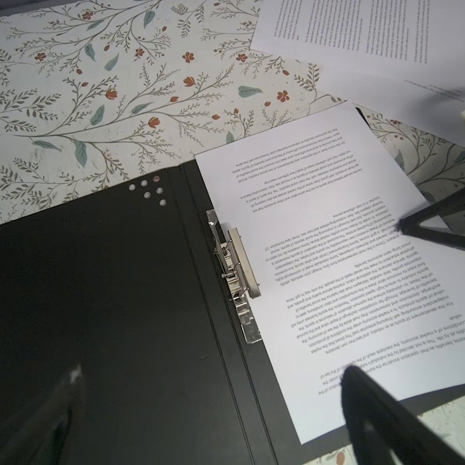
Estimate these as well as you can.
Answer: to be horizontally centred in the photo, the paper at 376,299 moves left.
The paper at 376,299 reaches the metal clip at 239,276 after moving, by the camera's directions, 140 millimetres to the left, 21 millimetres up and 6 millimetres forward.
